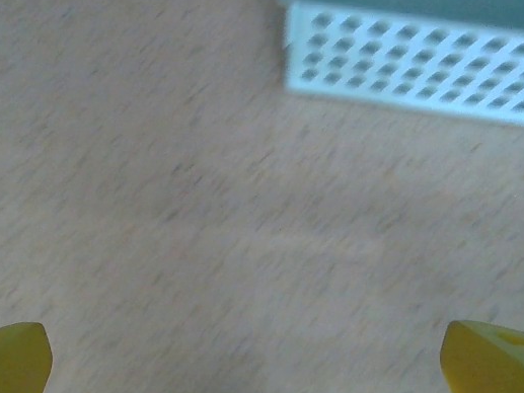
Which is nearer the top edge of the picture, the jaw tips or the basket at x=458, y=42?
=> The basket at x=458, y=42 is nearer the top of the picture than the jaw tips.
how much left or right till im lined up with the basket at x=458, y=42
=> Lining my fingers up with the basket takes a sideways move of 11.1 cm right.
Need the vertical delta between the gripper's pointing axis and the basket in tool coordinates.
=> In the wrist camera image, the vertical offset of the basket from the gripper's pointing line is 5.4 cm up.
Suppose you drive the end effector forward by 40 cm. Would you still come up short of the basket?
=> Nope
